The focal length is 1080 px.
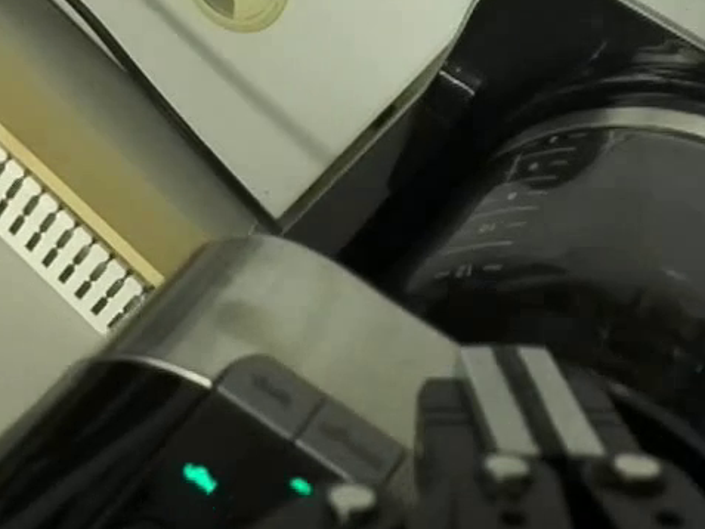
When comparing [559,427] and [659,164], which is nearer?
[559,427]

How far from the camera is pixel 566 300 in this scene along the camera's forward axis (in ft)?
0.911

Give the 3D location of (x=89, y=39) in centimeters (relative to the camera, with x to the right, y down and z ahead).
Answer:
(-16.2, -13.8, 66.6)

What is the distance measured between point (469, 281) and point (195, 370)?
12.1 cm

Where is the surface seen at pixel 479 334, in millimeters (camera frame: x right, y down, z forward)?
(32, 18, 276)

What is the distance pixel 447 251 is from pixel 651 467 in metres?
0.170

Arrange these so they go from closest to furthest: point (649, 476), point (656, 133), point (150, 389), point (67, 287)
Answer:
point (649, 476) → point (150, 389) → point (656, 133) → point (67, 287)

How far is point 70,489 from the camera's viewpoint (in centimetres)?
16.1

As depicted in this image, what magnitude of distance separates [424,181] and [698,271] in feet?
0.424

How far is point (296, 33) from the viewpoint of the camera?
2.073 ft

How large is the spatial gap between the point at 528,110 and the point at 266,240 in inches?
7.33

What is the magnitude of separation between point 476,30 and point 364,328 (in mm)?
208

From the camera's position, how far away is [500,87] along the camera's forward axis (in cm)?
38.3

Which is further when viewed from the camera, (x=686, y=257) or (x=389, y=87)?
(x=389, y=87)

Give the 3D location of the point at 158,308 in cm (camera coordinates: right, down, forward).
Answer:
(-3.5, 0.8, 19.5)

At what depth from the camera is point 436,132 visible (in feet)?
1.299

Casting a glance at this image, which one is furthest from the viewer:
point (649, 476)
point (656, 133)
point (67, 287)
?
point (67, 287)

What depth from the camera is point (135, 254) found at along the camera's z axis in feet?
1.843

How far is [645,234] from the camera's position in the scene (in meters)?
0.296

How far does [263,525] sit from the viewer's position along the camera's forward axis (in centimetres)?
11.5

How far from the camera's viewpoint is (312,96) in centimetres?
64.7

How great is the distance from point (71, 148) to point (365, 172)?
243 mm

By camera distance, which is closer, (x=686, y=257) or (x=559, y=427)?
(x=559, y=427)
